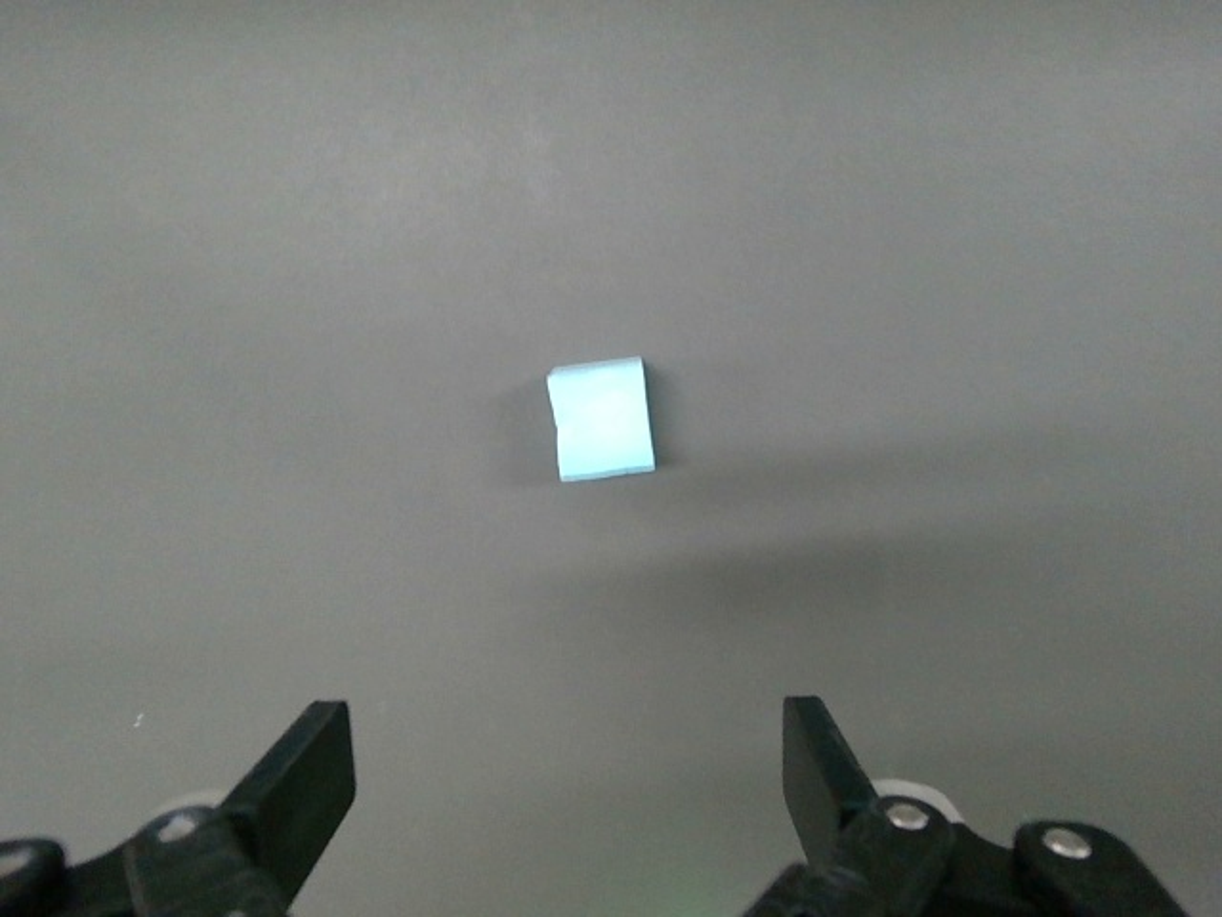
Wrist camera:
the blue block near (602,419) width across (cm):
5.8
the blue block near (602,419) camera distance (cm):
44.6
